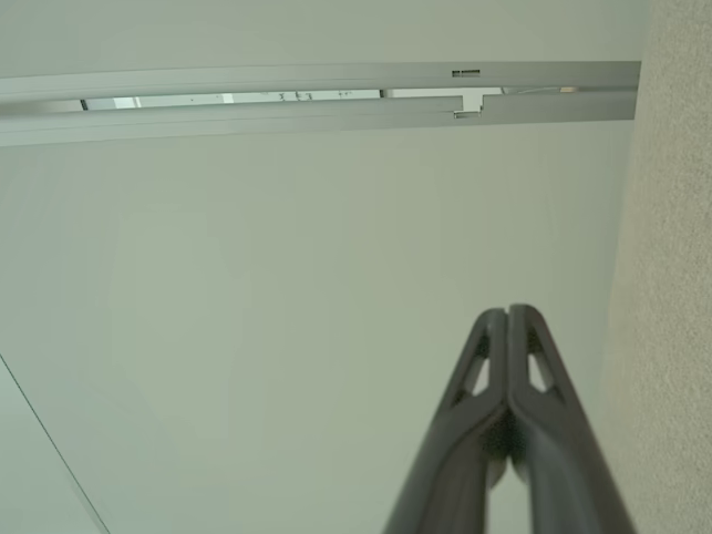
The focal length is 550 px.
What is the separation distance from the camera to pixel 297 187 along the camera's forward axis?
77.0 centimetres

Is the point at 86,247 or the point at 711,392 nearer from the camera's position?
the point at 711,392

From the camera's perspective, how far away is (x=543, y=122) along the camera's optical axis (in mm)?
677

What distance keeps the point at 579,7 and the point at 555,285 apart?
38.5 centimetres

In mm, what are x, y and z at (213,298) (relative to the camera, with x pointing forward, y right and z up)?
(865, -200, -48)

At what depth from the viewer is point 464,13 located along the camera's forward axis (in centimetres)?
64.2

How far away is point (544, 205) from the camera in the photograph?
729 mm

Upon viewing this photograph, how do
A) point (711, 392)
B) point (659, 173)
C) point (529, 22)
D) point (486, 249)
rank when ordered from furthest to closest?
point (486, 249) > point (529, 22) > point (659, 173) > point (711, 392)

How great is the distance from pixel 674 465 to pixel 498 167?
49.9 cm

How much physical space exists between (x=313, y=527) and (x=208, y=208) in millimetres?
660

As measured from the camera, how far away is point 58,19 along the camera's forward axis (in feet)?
2.366

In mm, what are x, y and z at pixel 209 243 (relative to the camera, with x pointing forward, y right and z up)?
(823, -194, 31)

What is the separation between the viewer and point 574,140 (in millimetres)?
680

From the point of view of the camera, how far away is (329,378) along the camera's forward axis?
915 millimetres

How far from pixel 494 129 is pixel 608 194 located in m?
0.185

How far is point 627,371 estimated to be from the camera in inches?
15.27

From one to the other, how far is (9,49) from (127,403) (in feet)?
1.746

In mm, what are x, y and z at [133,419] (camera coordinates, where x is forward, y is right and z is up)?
(990, -354, -252)

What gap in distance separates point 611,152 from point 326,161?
1.247 ft

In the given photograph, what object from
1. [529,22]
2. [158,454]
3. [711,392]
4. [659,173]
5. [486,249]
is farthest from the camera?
[158,454]

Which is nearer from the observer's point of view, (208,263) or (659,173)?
(659,173)

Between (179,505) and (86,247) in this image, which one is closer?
(86,247)

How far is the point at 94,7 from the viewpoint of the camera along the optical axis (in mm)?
708
